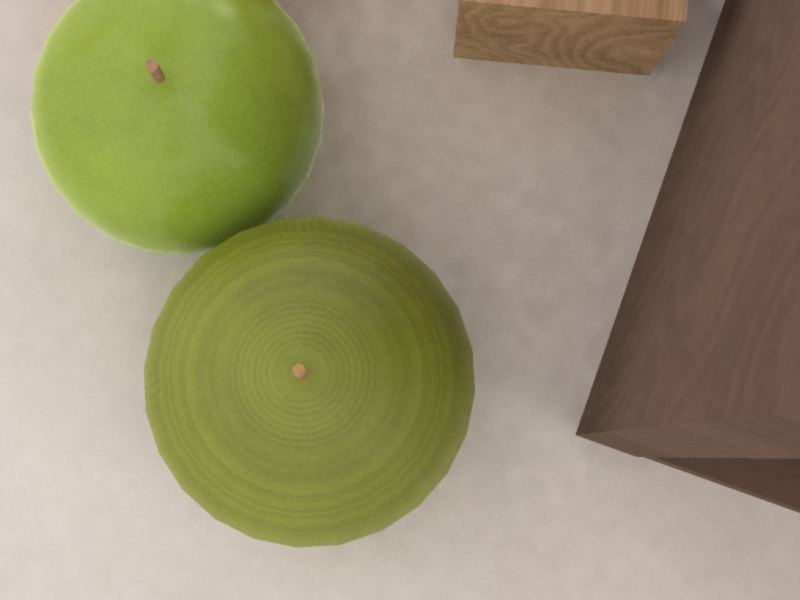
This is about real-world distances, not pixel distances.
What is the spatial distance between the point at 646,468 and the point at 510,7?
11.5 cm

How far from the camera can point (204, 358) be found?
31.5 centimetres

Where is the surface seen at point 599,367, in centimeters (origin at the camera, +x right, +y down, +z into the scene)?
(4.8, 1.6, 37.5)

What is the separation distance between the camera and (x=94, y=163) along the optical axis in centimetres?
32.7

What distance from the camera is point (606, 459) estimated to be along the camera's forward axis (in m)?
0.375

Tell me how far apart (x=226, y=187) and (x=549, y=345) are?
9.4cm

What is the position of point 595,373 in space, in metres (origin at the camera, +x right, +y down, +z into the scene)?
(0.047, 0.018, 0.377)

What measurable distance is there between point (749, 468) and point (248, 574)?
120 millimetres

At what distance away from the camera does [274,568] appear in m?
0.372

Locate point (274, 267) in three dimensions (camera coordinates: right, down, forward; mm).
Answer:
(-26, -7, 318)

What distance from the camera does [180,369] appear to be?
0.318m

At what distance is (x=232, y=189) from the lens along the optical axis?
1.084ft

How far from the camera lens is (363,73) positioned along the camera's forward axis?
0.384m

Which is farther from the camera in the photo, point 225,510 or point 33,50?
point 33,50

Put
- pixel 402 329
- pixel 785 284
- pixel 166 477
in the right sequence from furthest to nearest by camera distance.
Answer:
pixel 166 477
pixel 402 329
pixel 785 284

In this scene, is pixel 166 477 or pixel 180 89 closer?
pixel 180 89

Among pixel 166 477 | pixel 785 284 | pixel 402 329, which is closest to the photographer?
pixel 785 284

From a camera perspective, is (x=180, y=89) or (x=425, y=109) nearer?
(x=180, y=89)

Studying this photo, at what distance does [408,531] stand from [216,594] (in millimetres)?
48

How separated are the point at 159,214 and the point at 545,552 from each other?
12.3 cm

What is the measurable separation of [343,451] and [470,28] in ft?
0.349

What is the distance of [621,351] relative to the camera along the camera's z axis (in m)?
0.343

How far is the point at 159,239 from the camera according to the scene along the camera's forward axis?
1.114ft
